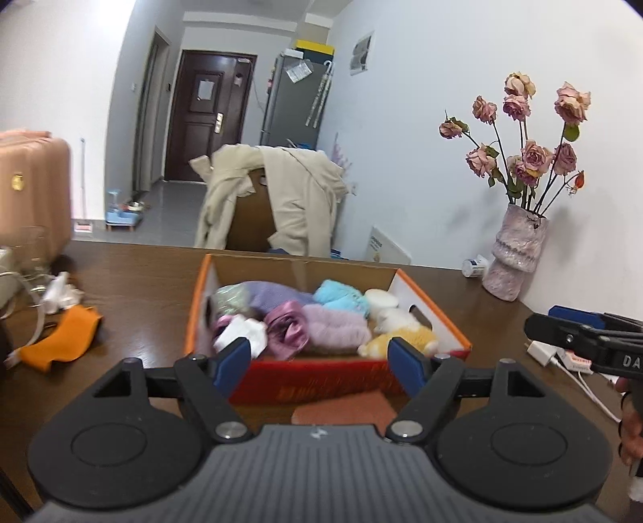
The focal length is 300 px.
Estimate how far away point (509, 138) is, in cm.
71.6
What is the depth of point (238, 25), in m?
3.053
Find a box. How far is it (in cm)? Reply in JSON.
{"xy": [306, 378], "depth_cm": 27.2}
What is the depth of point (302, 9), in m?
2.672
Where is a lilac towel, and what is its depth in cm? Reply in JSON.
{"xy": [338, 331], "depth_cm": 36.0}
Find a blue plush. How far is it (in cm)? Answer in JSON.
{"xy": [333, 295], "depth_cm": 44.6}
